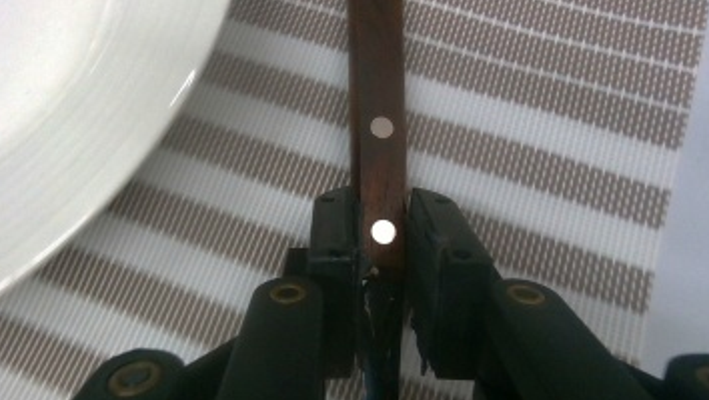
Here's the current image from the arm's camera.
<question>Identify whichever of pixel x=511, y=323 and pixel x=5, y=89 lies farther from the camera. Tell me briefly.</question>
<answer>Pixel x=5, y=89 is more distant.</answer>
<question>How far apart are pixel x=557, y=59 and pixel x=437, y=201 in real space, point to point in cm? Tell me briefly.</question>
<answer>About 7.0 centimetres.</answer>
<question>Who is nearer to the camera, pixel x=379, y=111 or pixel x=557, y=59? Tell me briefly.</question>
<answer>Pixel x=379, y=111, I think.</answer>
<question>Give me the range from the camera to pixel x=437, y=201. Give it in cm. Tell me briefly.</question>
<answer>Approximately 9.0 centimetres.</answer>
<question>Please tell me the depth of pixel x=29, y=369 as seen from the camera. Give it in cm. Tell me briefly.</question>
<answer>Around 10.7 centimetres.</answer>
